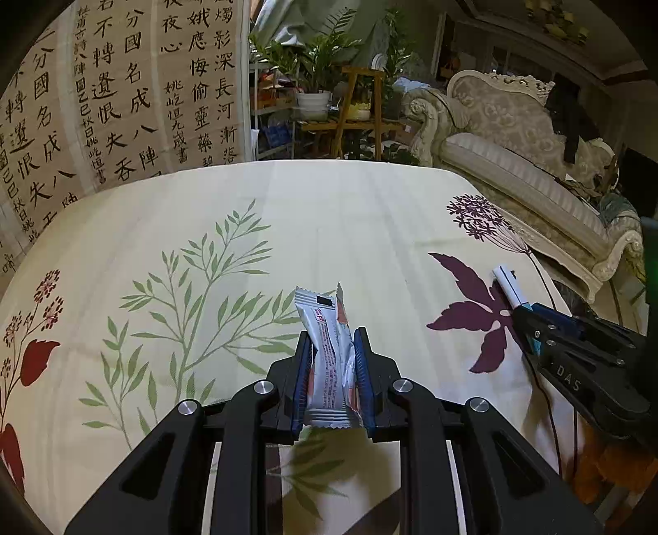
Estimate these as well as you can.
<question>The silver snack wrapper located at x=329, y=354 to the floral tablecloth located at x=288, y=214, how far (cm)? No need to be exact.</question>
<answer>18 centimeters</answer>
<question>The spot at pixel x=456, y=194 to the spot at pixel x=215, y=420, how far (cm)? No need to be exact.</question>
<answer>36 centimeters</answer>
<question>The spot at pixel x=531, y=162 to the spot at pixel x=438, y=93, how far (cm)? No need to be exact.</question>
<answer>91 centimeters</answer>
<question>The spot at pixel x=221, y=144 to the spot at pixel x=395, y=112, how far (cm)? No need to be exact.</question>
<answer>87 centimeters</answer>
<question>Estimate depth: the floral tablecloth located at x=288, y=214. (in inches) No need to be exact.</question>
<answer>10 inches</answer>
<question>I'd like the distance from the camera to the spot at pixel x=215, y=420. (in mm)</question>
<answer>64 millimeters</answer>
